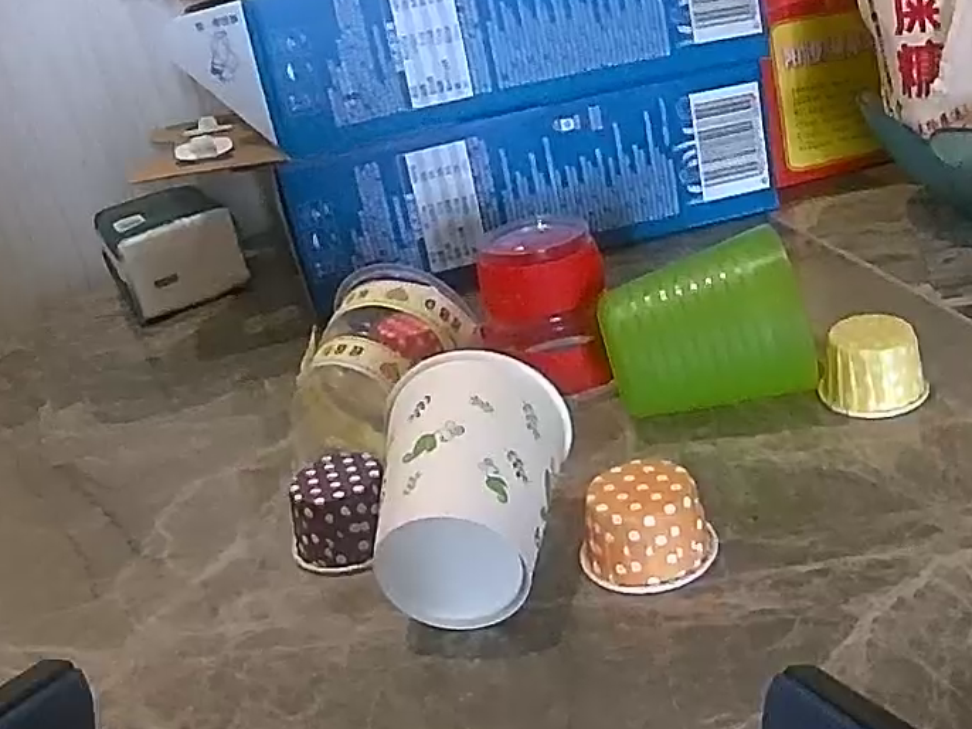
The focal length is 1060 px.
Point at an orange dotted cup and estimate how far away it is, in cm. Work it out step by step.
Pixel: (651, 536)
Endpoints: (649, 460), (649, 593)
Span in the image = 593 - 460 = 133 px
True span ≈ 4.7 cm
Distance from the camera = focal length · true span / span in the image = 1060 · 4.7 / 133 = 37.5 cm
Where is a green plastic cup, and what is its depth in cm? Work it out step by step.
Pixel: (706, 331)
Endpoints: (610, 358), (802, 305)
Span in the image = √((802 - 610)² + (358 - 305)²) = 199 px
True span ≈ 8.4 cm
Distance from the camera = focal length · true span / span in the image = 1060 · 8.4 / 199 = 44.7 cm
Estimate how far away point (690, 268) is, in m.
0.432
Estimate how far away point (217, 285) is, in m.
0.744
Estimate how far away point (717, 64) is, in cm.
61.8
